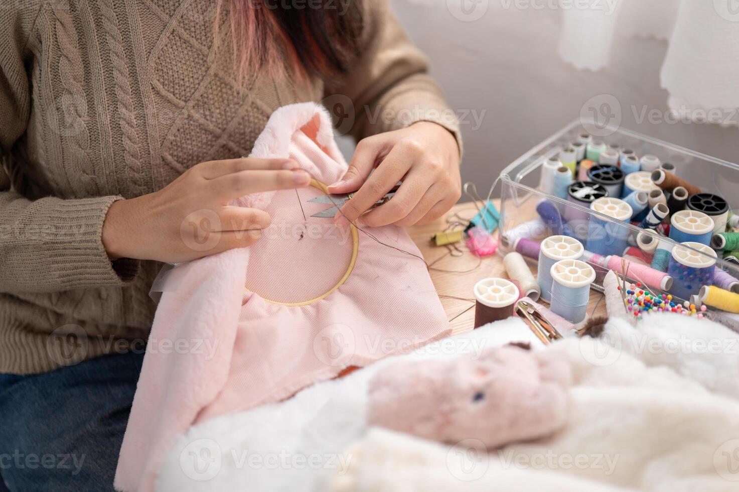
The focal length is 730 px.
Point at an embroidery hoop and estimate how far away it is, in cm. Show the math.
Pixel: (343, 277)
Edge pixels: (304, 304), (348, 224)
Apparent size = √((348 - 304)² + (304 - 224)²) = 91 px
Real size ≈ 8.5 cm
Distance = focal length · real size / apparent size = 730 · 8.5 / 91 = 68.2 cm
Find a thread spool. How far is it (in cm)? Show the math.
Pixel: (640, 273)
Edge pixels: (606, 260), (672, 285)
Apparent size = √((672 - 606)² + (285 - 260)²) = 71 px
Real size ≈ 6.6 cm
Distance = focal length · real size / apparent size = 730 · 6.6 / 71 = 67.9 cm
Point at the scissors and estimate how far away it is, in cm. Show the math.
Pixel: (344, 199)
Edge pixels: (309, 201), (397, 191)
Apparent size = √((397 - 309)² + (201 - 191)²) = 89 px
Real size ≈ 8.2 cm
Distance = focal length · real size / apparent size = 730 · 8.2 / 89 = 67.3 cm
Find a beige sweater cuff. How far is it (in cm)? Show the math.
Pixel: (82, 245)
Edge pixels: (61, 201), (101, 285)
Apparent size = √((101 - 61)² + (285 - 201)²) = 93 px
Real size ≈ 8.5 cm
Distance = focal length · real size / apparent size = 730 · 8.5 / 93 = 66.7 cm
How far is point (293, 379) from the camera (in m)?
0.568
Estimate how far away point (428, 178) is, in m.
0.690
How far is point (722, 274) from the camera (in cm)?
65.2
